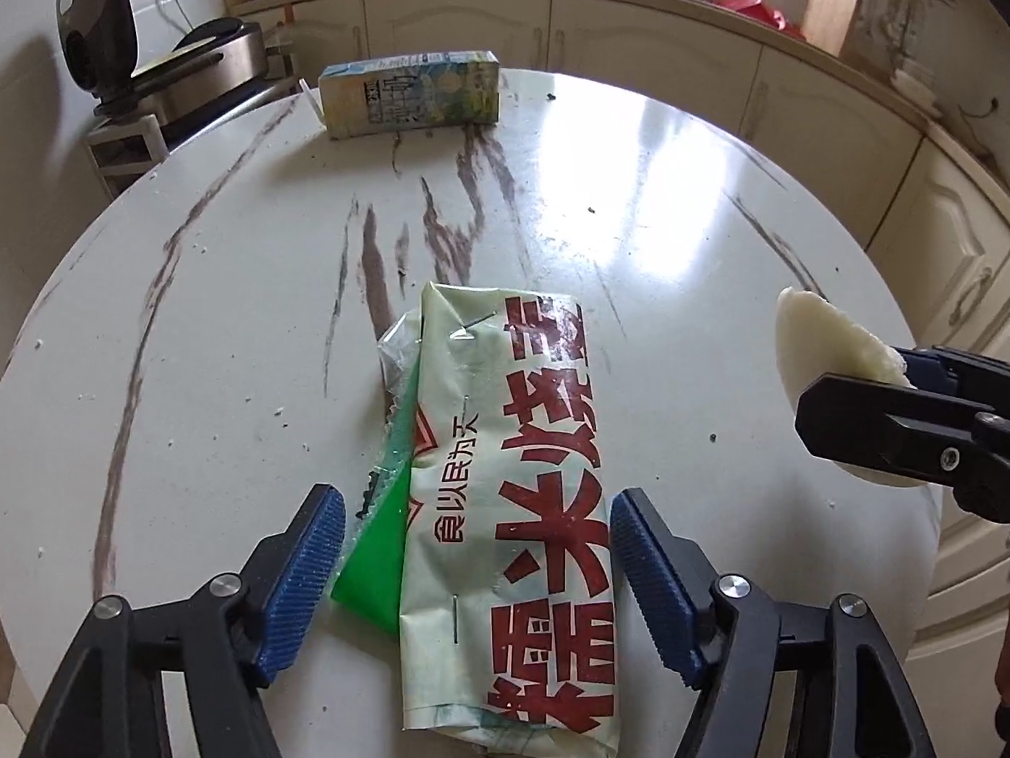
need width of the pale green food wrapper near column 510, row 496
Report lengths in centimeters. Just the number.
5.1

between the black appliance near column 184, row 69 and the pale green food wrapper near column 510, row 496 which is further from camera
black appliance

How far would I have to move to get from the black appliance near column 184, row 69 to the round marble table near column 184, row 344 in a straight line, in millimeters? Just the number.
781

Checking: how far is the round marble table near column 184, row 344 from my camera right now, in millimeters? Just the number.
192

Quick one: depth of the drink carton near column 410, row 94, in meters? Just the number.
0.284

